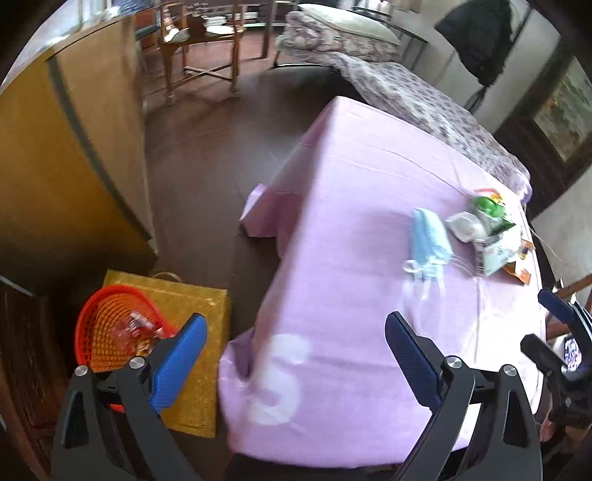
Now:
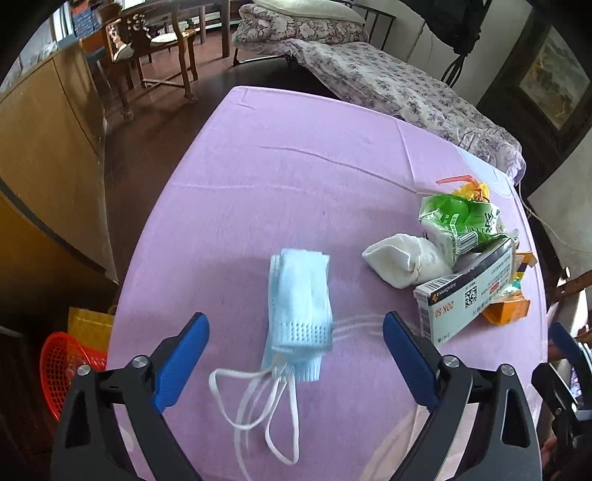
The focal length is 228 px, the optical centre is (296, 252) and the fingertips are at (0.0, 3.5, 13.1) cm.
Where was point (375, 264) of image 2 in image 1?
[452, 227]
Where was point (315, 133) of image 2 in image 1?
[406, 147]
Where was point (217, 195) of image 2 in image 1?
[365, 172]
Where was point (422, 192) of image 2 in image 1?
[467, 196]
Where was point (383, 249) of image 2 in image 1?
[458, 218]
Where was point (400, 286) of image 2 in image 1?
[465, 241]
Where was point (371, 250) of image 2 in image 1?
[451, 219]
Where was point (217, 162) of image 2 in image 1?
[355, 150]
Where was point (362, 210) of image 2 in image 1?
[441, 200]
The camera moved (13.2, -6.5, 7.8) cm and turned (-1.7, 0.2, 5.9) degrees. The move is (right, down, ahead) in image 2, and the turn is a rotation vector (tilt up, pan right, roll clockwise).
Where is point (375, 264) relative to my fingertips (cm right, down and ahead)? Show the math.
In image 1: (452, 227)
Lens distortion: too large to triangulate
Depth ≈ 15.0 cm
Right of the camera ≈ 5.4 cm
Down from the camera ≈ 0.8 cm
Offset = (right, down, depth) − fingertips = (5.4, 0.8, 15.0) − (0.0, 3.5, 13.1) = (5.4, -2.7, 1.9) cm
Between the fingers? no
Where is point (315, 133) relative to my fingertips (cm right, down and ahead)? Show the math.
In image 1: (406, 147)
Lens distortion: too large to triangulate
Depth ≈ 21.1 cm
Right of the camera ≈ 1.9 cm
Down from the camera ≈ -12.2 cm
Offset = (right, down, depth) − fingertips = (1.9, -12.2, 21.1) − (0.0, 3.5, 13.1) = (1.9, -15.7, 8.0) cm
Between the fingers? no
